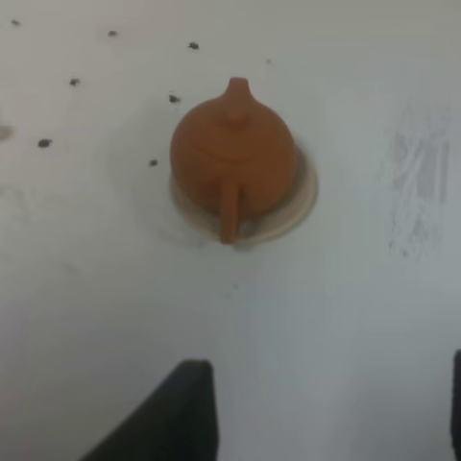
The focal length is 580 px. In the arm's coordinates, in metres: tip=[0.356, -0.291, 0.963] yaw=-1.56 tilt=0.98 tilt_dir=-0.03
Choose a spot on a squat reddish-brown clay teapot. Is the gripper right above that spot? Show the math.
Squat reddish-brown clay teapot: at (233, 154)
Spot straight below the gripper: below the picture
Error right in the picture ≈ -0.041 m
Error up in the picture ≈ 0.214 m
Picture right, in the arm's axes = (cos(yaw), sin(yaw)) = (cos(-1.56), sin(-1.56)) = (0.011, -1.000)
Picture up, in the arm's axes = (-sin(yaw), cos(yaw)) = (1.000, 0.011)
Move = error right × picture right + error up × picture up = -0.041 × (0.011, -1.000) + 0.214 × (1.000, 0.011) = (0.214, 0.043) m
New position = tip + move = (0.356, -0.291) + (0.214, 0.043) = (0.570, -0.248) m
Distance to move = √(0.214² + 0.043²) = 0.218 m
Lined up (within 0.02 m)? 0.218 ≥ 0.02, so no
